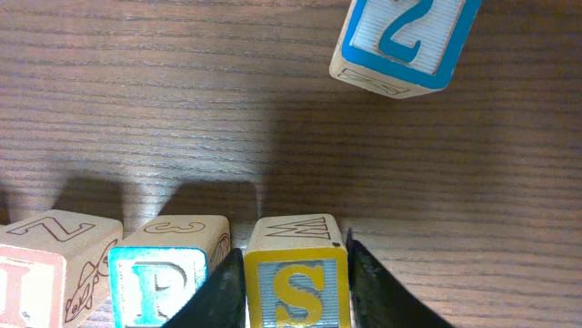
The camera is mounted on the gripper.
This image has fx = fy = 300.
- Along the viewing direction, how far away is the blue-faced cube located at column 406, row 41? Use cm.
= 7.5
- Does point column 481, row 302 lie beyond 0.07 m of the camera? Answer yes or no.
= yes
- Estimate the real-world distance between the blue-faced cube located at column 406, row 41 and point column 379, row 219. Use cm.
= 6.4
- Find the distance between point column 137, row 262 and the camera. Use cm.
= 8.4
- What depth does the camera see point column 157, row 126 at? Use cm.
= 10.9
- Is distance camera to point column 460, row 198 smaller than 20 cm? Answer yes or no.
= yes
